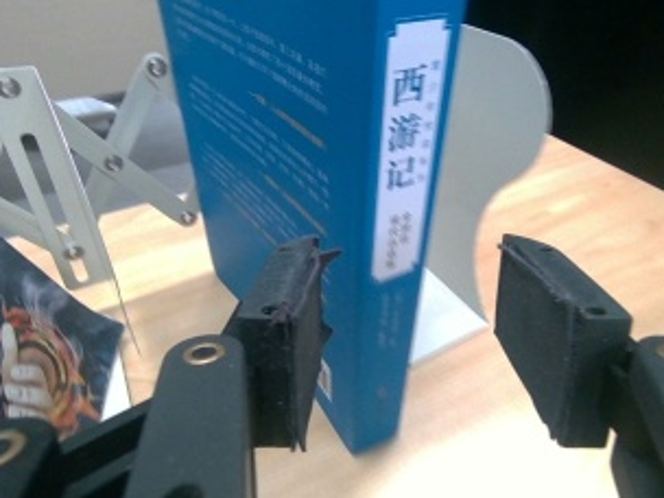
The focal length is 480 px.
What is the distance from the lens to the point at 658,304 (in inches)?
12.84

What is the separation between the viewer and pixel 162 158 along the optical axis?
5.692ft

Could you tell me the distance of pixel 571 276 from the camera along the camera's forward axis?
8.1 cm

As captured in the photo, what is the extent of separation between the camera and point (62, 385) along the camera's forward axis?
24.1cm

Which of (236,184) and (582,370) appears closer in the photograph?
(582,370)

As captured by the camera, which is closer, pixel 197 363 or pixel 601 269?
pixel 197 363

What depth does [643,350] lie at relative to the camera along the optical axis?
64 millimetres

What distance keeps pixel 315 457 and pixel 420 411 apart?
6.3 cm

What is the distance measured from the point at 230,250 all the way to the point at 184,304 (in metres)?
0.060

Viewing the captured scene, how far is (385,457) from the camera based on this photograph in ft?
0.791

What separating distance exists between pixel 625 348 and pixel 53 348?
257mm

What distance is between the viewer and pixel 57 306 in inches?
10.33

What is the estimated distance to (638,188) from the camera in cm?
45.5

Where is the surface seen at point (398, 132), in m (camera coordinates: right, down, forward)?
(0.019, -0.033, 0.133)

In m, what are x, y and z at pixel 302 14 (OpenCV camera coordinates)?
(-0.008, -0.068, 0.137)

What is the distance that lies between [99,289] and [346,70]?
0.899 feet

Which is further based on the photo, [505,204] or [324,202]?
[505,204]

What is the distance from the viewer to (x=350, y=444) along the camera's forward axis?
0.237 meters

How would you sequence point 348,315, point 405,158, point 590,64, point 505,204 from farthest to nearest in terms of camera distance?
point 590,64, point 505,204, point 348,315, point 405,158

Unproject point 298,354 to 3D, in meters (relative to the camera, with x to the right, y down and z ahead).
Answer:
(-0.005, 0.017, 0.076)

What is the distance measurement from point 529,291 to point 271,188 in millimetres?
139

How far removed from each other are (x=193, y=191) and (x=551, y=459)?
0.863 feet

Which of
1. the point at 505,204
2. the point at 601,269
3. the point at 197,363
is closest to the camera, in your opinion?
the point at 197,363
